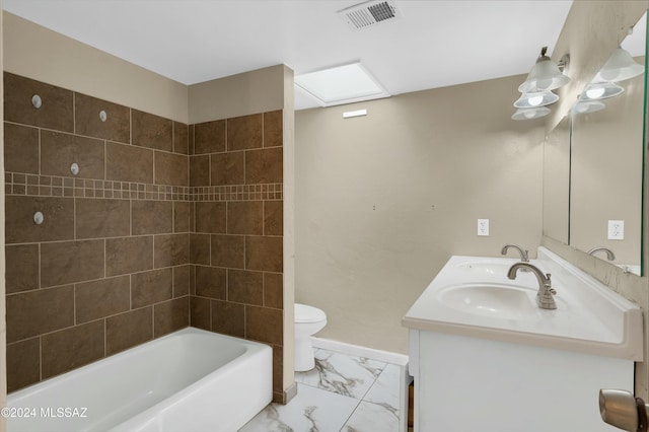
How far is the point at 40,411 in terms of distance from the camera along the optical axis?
1.73m

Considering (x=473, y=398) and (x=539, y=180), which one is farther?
(x=539, y=180)

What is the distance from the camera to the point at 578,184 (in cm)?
149

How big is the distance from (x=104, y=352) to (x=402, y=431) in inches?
75.2

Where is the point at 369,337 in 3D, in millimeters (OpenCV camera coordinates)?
(398, 1068, 3006)

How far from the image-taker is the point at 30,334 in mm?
1803

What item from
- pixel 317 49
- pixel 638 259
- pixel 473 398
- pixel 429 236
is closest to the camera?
pixel 638 259

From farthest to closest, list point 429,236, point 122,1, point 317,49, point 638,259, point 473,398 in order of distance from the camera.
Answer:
1. point 429,236
2. point 317,49
3. point 122,1
4. point 473,398
5. point 638,259

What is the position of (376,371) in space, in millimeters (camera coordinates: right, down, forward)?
(420, 1252, 2744)

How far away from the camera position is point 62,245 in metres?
1.93

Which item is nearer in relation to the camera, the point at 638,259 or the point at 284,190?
the point at 638,259

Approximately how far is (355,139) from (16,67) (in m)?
2.28

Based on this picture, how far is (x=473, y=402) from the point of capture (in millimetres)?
1130

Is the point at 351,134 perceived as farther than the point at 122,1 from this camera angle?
Yes

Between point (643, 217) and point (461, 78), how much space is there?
1.99m

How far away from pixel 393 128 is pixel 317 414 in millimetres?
2236

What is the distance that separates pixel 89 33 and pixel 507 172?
2.83 metres

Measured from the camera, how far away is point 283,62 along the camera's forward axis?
2.31 meters

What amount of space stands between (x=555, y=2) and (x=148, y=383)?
321cm

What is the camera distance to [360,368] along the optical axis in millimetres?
2801

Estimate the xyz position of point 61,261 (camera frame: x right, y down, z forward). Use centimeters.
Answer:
(-149, 26, 193)

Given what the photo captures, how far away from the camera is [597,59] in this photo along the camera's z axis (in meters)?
1.31

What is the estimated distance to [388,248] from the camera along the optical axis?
2932mm
